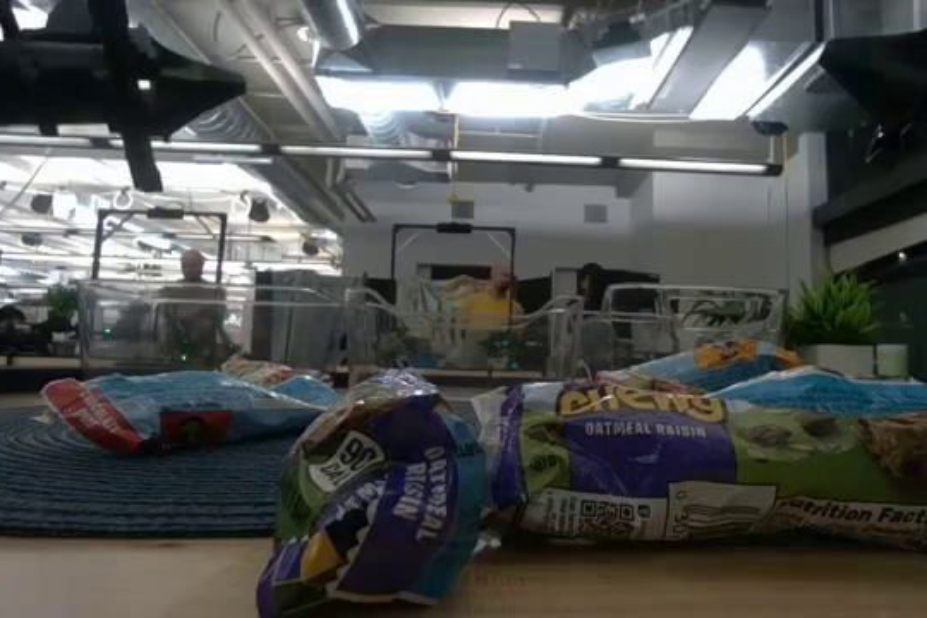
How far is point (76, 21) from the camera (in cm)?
42.0
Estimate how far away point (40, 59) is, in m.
0.387
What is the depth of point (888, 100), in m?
0.423
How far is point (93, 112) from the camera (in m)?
0.414
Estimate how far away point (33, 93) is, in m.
0.386
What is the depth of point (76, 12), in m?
0.429
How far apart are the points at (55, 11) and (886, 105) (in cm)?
63.2
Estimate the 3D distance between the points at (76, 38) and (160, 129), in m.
0.079
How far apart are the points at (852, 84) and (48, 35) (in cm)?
59.7
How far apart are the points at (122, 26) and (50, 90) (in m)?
0.073
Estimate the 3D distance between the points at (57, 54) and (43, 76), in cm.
1.9
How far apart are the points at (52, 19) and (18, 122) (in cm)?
8.5
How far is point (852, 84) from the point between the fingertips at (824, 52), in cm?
3.2
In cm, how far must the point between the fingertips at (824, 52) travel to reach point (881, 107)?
6.0
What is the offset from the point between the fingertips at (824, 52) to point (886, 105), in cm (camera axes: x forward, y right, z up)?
-0.5, 4.3, -4.3
